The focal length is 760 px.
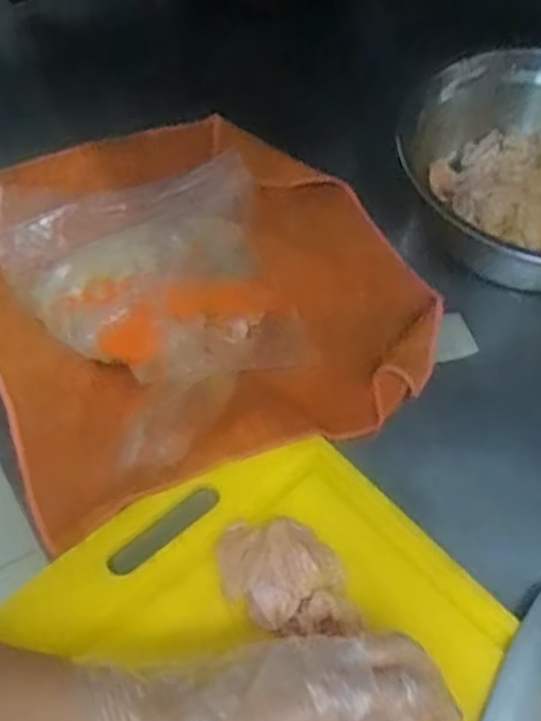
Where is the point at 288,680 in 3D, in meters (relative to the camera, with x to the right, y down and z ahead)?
(0.009, 0.152, 0.342)

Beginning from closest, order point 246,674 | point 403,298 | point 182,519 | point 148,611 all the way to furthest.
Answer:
1. point 246,674
2. point 148,611
3. point 182,519
4. point 403,298

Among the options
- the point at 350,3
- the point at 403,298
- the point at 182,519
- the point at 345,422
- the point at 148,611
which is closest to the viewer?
the point at 148,611

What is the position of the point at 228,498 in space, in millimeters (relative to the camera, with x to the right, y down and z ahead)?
(-28, 90, 482)

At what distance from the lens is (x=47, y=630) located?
0.417 metres

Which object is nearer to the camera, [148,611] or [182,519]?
[148,611]

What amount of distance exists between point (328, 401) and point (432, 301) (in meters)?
0.124

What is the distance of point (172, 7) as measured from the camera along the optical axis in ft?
2.618

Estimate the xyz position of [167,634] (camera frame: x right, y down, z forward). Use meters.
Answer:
(-0.060, 0.160, 0.421)

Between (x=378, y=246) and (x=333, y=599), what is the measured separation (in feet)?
0.987

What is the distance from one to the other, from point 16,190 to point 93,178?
62 millimetres

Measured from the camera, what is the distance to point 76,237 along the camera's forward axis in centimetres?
57.8

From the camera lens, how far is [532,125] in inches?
26.61

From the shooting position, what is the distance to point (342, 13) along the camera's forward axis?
850 millimetres

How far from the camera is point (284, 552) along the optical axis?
43.7 cm

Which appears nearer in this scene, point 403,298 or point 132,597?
point 132,597

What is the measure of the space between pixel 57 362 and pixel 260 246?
178 mm

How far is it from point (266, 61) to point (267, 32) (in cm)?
3.4

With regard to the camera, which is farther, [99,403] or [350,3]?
[350,3]

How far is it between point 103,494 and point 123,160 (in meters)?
0.298

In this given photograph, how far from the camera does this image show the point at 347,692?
0.339 m

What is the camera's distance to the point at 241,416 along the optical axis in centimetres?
51.0

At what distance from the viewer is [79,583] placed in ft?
1.442
